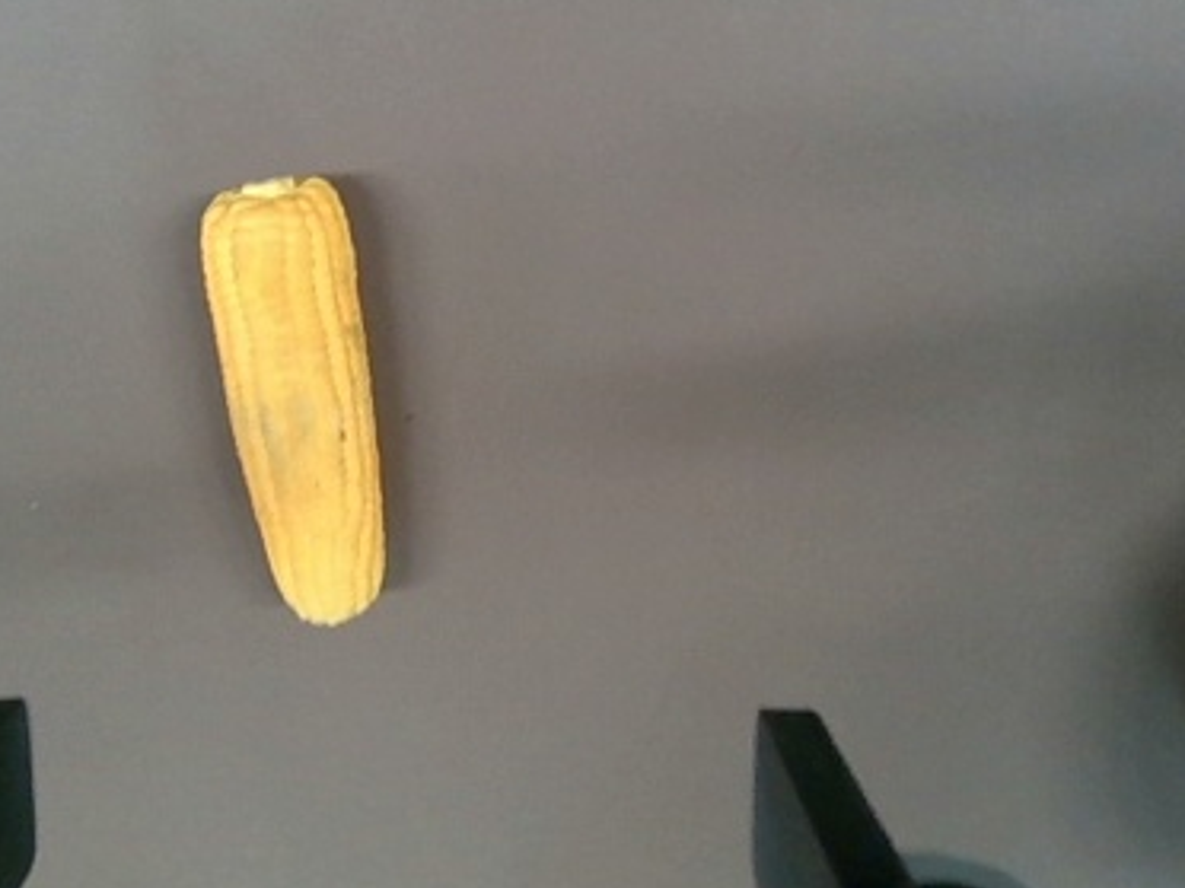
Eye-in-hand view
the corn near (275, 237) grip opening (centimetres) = 4.6
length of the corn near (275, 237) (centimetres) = 15.6
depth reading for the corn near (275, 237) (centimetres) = 39.2
